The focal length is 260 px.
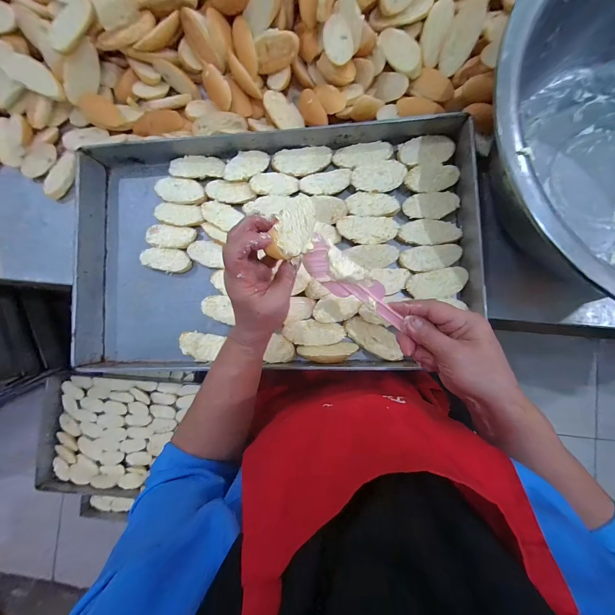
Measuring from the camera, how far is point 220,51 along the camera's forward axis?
42.3cm

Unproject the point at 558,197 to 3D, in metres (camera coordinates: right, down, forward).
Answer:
(0.385, -0.168, 0.402)

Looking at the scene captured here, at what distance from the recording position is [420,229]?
0.40 m

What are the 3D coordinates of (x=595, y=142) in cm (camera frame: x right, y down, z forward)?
(44.4, -25.4, 40.3)

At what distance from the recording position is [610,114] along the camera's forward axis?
404mm

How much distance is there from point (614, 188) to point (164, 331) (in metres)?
0.76

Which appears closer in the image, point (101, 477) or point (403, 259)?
point (403, 259)

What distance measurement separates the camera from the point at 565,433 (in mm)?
1035

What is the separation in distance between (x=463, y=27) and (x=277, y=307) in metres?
0.50

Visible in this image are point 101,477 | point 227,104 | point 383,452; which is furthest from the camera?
point 101,477

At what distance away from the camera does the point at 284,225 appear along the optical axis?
25.2 cm

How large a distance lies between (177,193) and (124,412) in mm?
829

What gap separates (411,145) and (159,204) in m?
0.42

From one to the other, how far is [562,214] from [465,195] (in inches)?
6.22

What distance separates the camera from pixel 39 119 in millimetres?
464

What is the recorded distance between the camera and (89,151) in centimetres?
43.7

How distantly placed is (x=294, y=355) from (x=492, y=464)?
262mm

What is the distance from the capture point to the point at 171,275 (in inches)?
17.72

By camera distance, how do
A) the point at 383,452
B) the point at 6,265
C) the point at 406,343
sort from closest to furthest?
the point at 383,452 → the point at 406,343 → the point at 6,265

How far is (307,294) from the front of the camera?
0.41m

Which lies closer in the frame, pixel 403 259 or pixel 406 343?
pixel 406 343

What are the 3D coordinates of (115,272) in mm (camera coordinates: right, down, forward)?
(-343, -62, 468)

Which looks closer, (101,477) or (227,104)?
(227,104)
